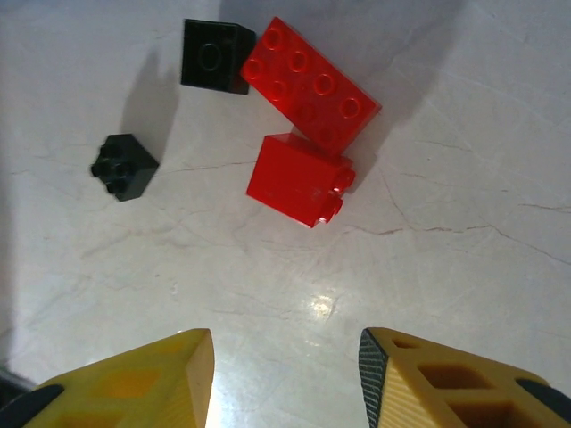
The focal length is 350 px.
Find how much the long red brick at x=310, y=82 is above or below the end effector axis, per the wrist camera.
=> 2.2 inches up
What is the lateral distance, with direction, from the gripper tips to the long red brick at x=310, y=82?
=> 0.4 inches right
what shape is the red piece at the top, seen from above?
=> it's a rectangle with rounded studs on it.
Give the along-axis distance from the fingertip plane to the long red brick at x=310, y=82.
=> 4.0 inches
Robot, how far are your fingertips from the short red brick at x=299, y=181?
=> 3.4 inches
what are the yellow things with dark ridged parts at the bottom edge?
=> they look like the fingers of the gripper.
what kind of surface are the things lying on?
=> a pale, marble-like surface with veins
